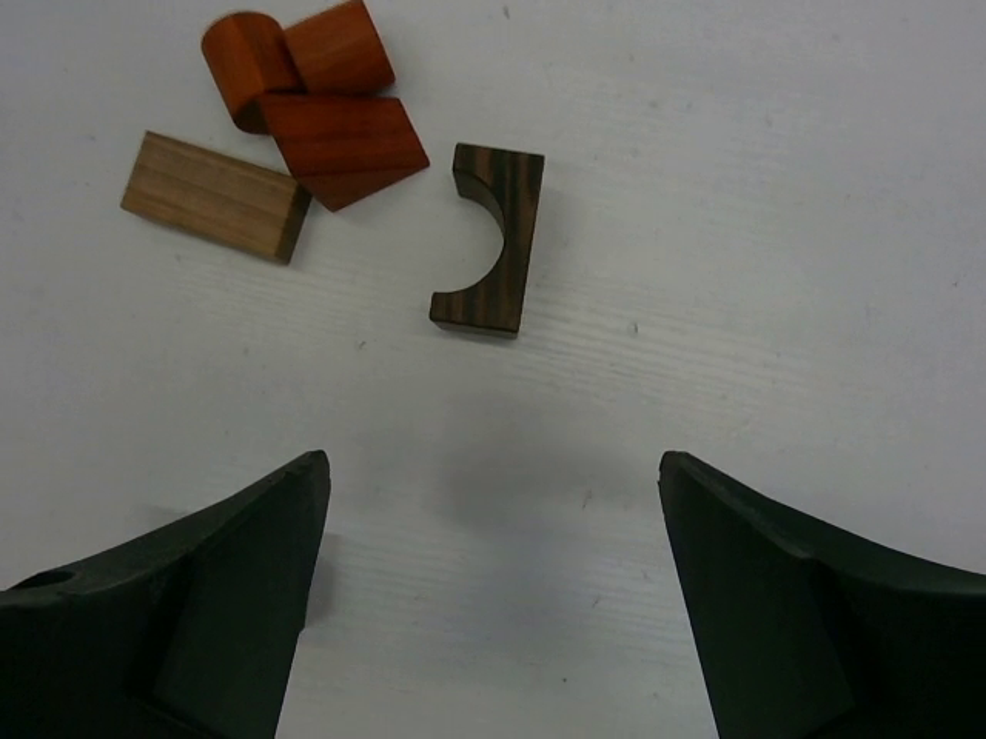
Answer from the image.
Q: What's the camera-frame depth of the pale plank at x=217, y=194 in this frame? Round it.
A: Roughly 0.21 metres
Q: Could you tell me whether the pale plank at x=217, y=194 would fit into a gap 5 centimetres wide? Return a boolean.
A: True
